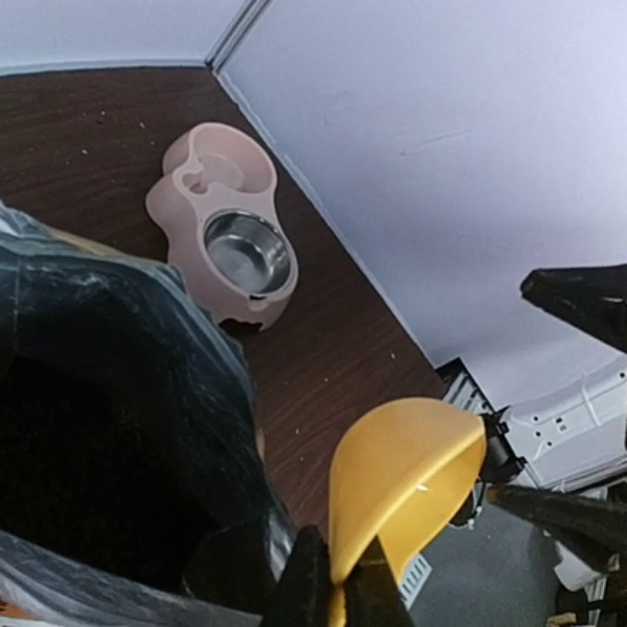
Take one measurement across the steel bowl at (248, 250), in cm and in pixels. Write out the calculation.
Physical span ≈ 11.6 cm
Edges: (213, 216), (283, 286)
Apparent span = sqrt((283 - 213)^2 + (286 - 216)^2) = 99 px
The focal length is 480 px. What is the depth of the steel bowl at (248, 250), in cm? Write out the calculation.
Distance = focal length * physical span / apparent span = 480 * 11.6 / 99 = 56.2 cm
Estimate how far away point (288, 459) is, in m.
0.49
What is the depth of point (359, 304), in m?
0.71
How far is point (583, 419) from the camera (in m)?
0.46
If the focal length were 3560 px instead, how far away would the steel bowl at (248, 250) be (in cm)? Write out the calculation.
Distance = focal length * physical span / apparent span = 3560 * 11.6 / 99 = 417.1 cm
